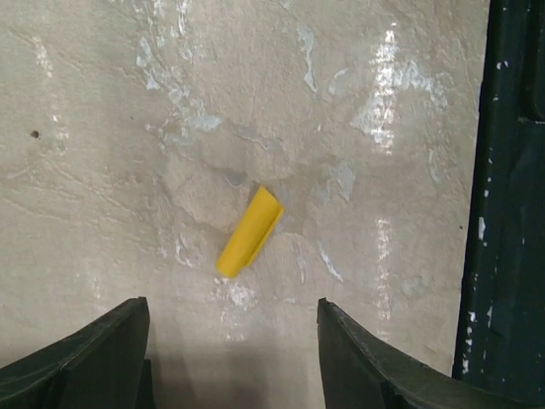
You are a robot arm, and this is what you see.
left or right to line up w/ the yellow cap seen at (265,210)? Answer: right
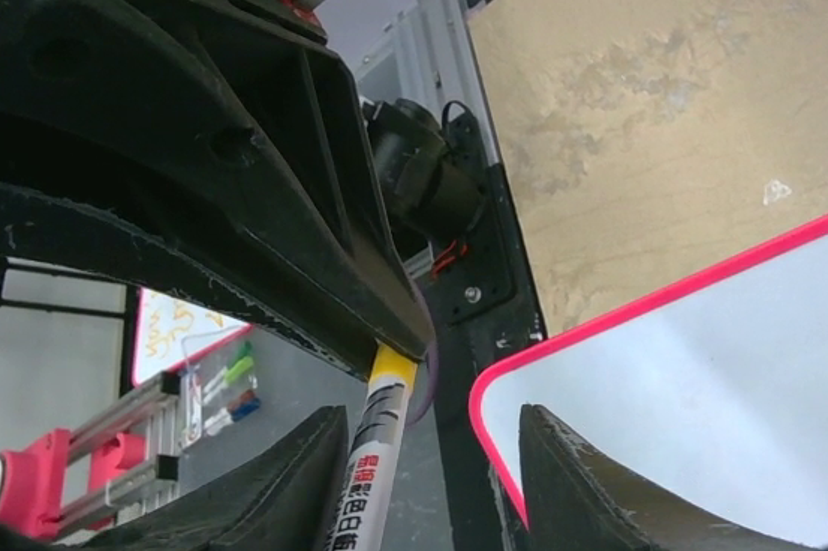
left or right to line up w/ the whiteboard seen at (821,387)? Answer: right
